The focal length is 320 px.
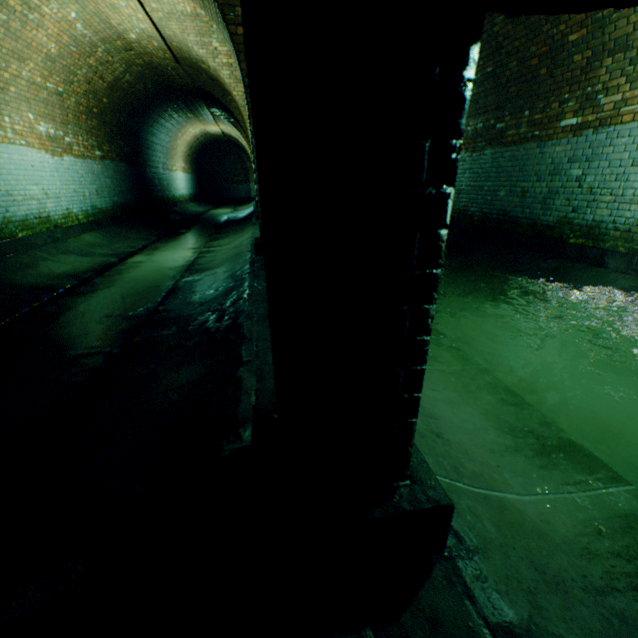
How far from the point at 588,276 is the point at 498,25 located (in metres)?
4.68

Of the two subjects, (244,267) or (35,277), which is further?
(35,277)

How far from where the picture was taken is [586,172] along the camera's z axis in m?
4.92

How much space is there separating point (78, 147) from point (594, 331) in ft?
38.1

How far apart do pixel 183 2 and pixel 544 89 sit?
22.3 feet

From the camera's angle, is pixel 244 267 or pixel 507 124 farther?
pixel 507 124

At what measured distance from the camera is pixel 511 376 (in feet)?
9.67

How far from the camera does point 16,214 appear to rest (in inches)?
243

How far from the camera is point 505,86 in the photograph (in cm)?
616

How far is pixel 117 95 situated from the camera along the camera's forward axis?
978cm

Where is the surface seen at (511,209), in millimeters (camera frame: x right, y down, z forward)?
(3857, -2192, 6444)

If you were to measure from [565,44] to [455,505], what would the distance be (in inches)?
270

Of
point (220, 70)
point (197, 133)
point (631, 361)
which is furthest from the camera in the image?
point (197, 133)

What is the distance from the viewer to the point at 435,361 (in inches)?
114

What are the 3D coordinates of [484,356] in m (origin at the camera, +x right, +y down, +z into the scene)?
(1.69, 0.38, 3.29)

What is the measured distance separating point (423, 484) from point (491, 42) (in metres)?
8.00

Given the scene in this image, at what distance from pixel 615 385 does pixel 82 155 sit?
38.9 ft

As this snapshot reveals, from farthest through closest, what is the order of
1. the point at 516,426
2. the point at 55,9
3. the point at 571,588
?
the point at 55,9 > the point at 516,426 > the point at 571,588

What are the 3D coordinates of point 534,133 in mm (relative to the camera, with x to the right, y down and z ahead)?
(3853, -3319, 5747)

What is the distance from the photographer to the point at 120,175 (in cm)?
1106

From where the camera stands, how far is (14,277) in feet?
17.0

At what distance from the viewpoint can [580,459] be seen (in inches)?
74.5

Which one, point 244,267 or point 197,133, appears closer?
point 244,267
